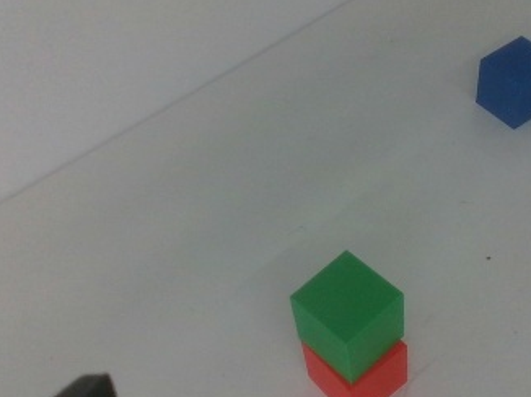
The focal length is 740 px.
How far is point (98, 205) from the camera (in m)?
0.681
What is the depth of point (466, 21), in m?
0.811
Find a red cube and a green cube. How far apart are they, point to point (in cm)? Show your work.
Red cube: at (359, 381), depth: about 48.4 cm
Green cube: at (349, 311), depth: about 44.9 cm
Gap across the image: about 5.0 cm
Depth gap = 48.4 - 44.9 = 3.5 cm
Straight-line distance = sqrt(gap across the image^2 + depth gap^2) = sqrt(5.0^2 + 3.5^2) = 6.1 cm
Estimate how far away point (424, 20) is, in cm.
82.3
